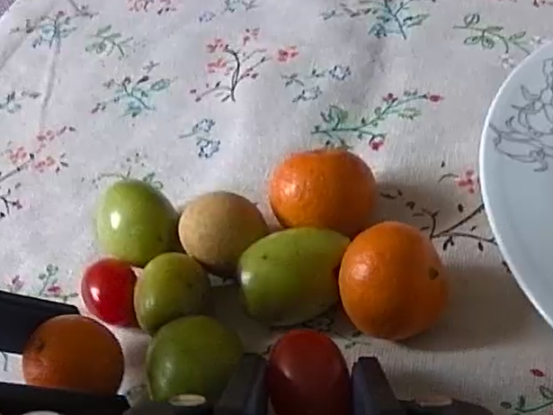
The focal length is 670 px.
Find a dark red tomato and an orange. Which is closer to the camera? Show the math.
Dark red tomato: pixel (311, 394), depth ≈ 13.8 cm
Orange: pixel (391, 273), depth ≈ 17.7 cm
Comparison: 13.8 < 17.7
Closer to the camera: dark red tomato
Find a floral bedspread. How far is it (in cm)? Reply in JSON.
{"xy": [191, 57], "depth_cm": 32.2}
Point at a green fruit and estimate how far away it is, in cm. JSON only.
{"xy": [291, 268], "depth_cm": 19.0}
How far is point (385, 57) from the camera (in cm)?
29.0
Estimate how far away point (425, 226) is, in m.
0.219
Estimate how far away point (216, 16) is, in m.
0.345
